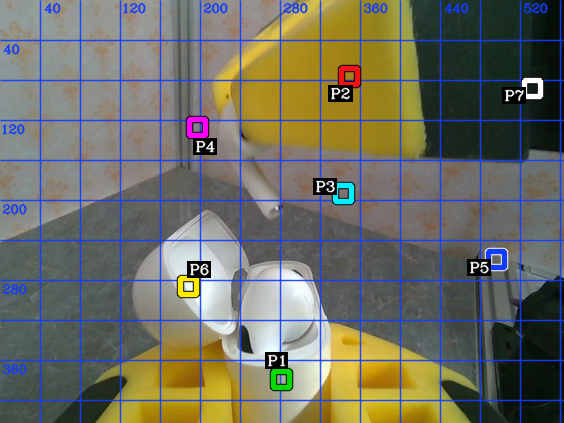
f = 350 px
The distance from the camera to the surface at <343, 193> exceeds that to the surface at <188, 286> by 71 cm.
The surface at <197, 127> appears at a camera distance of 88 cm.
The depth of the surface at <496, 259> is 67 cm.
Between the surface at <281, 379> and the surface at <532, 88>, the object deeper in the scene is the surface at <532, 88>.
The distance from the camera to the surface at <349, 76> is 6 cm.
